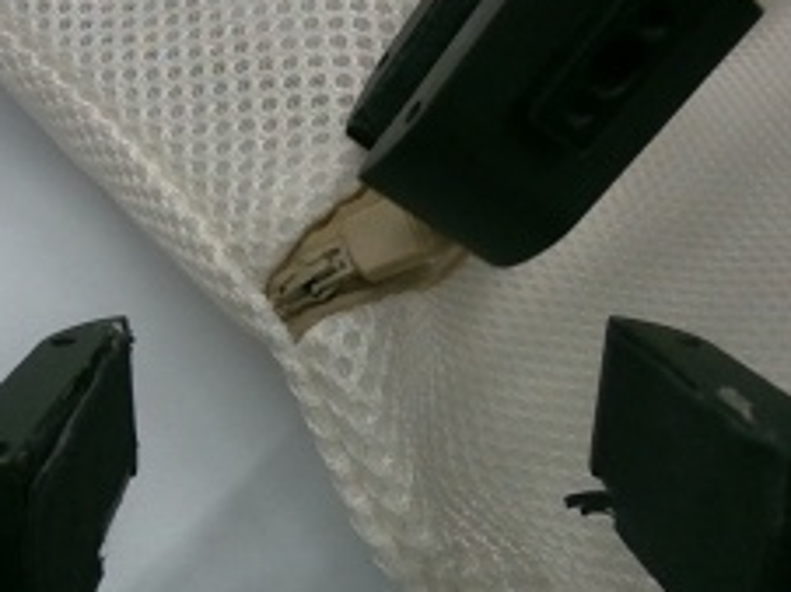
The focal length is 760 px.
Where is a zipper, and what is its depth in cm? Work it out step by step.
Position in the image: (365, 253)
Endpoints: (325, 218), (380, 295)
Size in pixels = √((380 − 325)² + (295 − 218)²) = 95 px
Actual size ≈ 1.3 cm
Distance = focal length × actual size ÷ size in pixels = 760 × 1.3 ÷ 95 = 10.4 cm
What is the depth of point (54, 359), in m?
0.079
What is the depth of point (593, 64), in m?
0.083
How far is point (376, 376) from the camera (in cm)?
10.3
